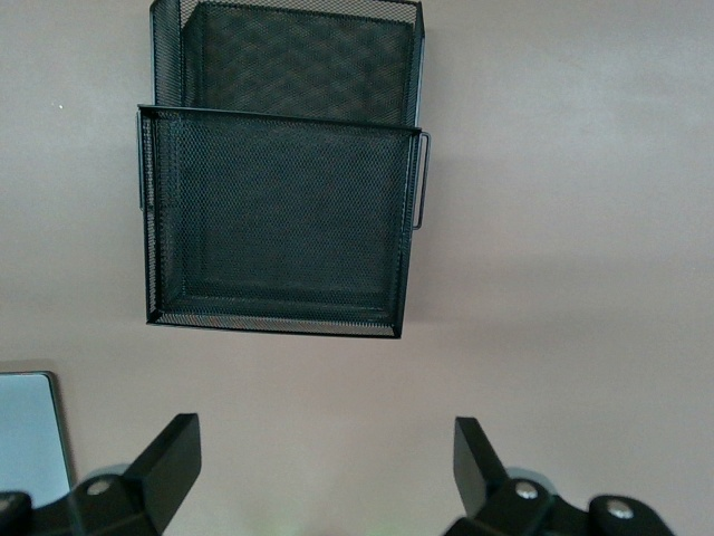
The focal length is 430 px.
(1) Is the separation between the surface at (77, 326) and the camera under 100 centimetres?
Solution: yes
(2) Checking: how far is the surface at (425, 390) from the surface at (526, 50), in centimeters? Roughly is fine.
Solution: 45
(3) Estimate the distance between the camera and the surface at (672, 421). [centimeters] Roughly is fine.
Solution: 63
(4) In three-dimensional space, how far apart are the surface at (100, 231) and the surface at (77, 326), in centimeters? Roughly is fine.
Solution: 13
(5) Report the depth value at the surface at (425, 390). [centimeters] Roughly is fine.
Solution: 60
